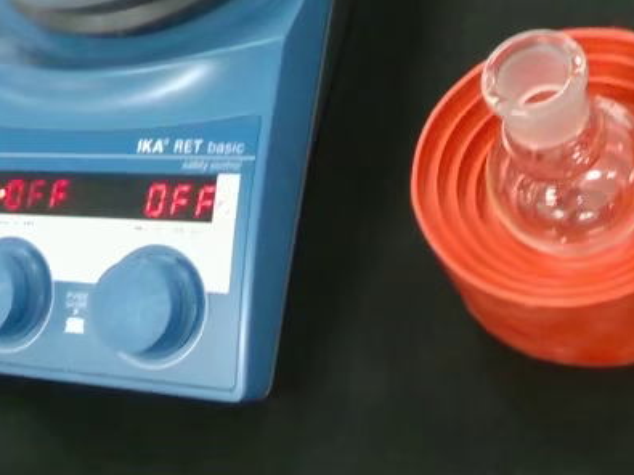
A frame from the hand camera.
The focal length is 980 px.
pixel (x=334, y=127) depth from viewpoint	38.2 centimetres
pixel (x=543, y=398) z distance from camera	30.3 centimetres
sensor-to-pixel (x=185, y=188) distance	33.0 centimetres
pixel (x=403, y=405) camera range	31.9 centimetres
